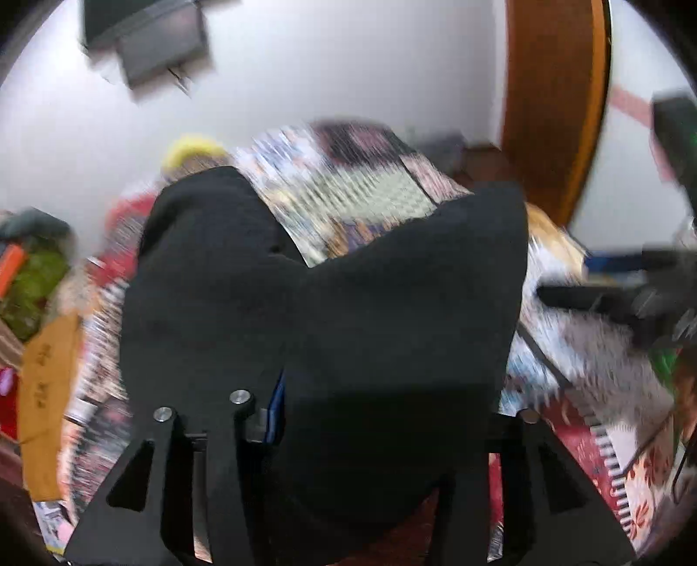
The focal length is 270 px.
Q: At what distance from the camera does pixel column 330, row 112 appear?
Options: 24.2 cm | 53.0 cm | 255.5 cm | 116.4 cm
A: 116.4 cm
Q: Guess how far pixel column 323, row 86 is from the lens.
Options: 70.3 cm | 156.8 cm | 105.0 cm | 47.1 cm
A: 105.0 cm
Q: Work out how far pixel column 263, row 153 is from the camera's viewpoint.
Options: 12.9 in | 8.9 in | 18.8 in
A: 18.8 in
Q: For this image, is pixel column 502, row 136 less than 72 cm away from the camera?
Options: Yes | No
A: No
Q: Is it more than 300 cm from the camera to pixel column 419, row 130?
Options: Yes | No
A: No
